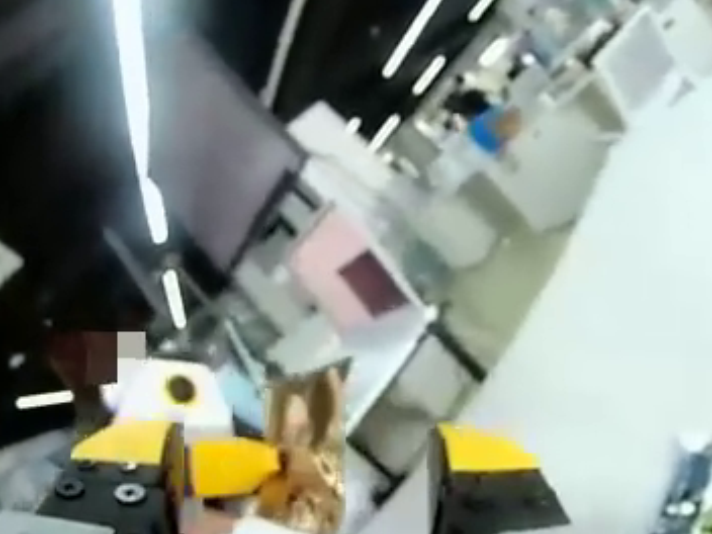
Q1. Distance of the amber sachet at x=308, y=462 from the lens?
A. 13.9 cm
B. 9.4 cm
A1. A

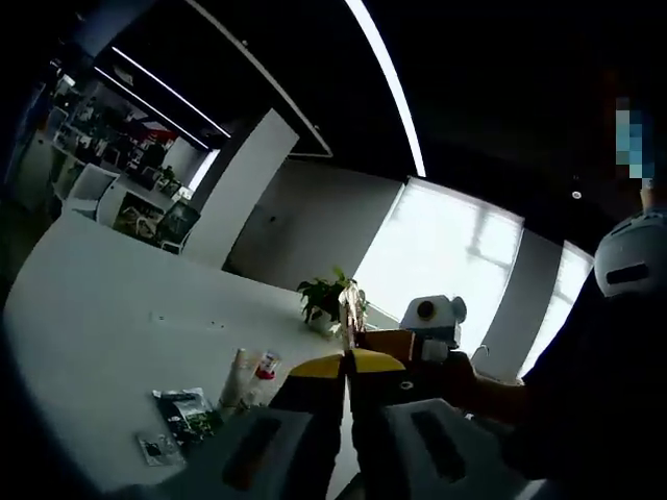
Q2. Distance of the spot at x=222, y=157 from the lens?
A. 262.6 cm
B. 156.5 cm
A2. A

